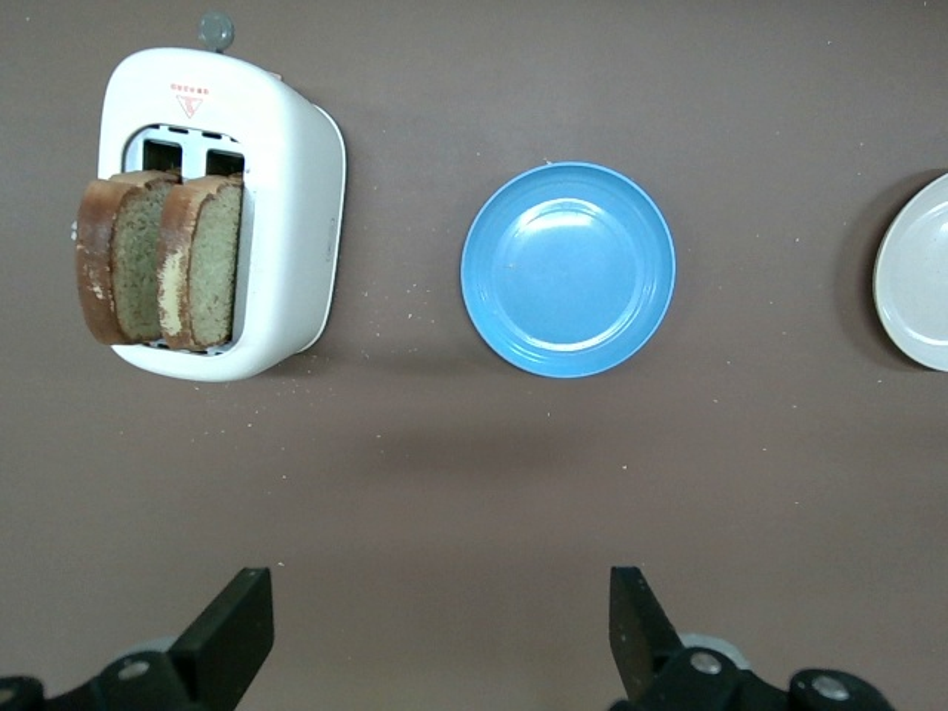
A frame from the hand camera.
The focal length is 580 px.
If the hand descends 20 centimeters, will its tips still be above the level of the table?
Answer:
yes
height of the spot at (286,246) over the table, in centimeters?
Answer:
15
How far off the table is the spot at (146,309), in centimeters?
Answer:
19
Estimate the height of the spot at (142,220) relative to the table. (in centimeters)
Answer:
20
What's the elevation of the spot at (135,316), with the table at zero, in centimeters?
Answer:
20
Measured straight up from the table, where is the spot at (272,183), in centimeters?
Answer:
16
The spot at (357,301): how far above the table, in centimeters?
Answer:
0
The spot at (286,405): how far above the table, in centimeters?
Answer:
0
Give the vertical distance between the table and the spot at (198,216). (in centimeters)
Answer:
23
